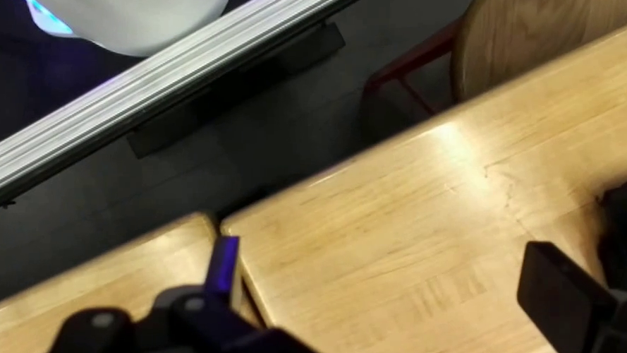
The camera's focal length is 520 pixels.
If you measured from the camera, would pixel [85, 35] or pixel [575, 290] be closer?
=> Pixel [575, 290], it seems.
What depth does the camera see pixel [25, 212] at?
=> About 140.7 cm from the camera.
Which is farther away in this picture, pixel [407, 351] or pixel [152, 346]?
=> That's pixel [407, 351].
